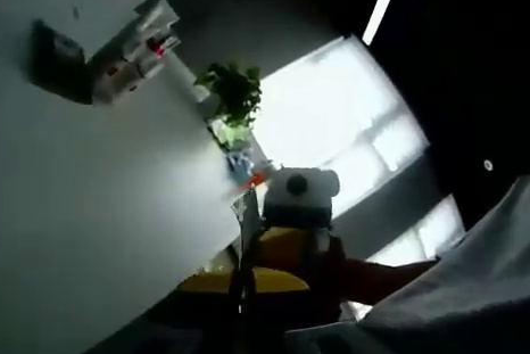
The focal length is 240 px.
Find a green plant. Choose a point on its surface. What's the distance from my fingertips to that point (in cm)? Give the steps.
Where the fingertips would meet: pixel (238, 251), depth ≈ 12.4 cm
Green plant: pixel (237, 89), depth ≈ 122.3 cm
Forward = object depth − fingertip depth = 122.3 − 12.4 = 109.9 cm
Right of the fingertips ≈ -3.1 cm
Down from the fingertips ≈ -40.8 cm
Total distance = √(forward² + right² + down²) = √(109.9² + (-3.1)² + (-40.8)²) = 117.3 cm
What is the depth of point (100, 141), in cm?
30.1
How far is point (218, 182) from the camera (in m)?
0.781
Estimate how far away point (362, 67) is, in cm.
254.0
